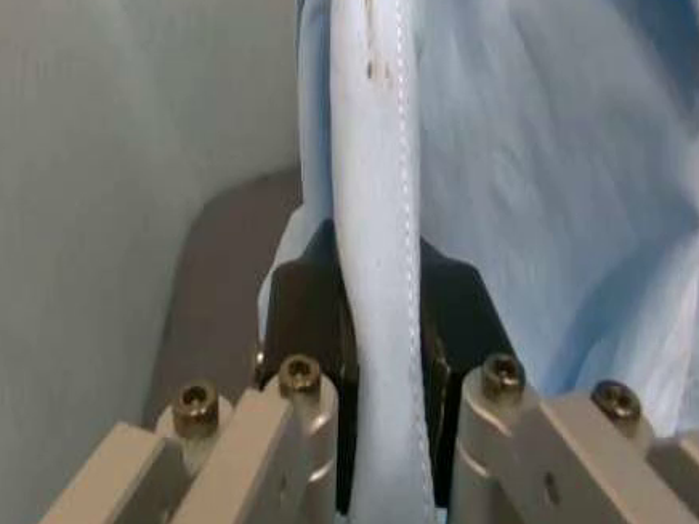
Operator: Range to the fabric strip @ (380, 273) in m?
Robot: 0.102 meters
Operator: How far does the point at (661, 502) lie from the point of view of this shot in m?
Robot: 0.067 meters
Operator: what depth is the point at (241, 491) at
Measure in m.
Robot: 0.068 meters
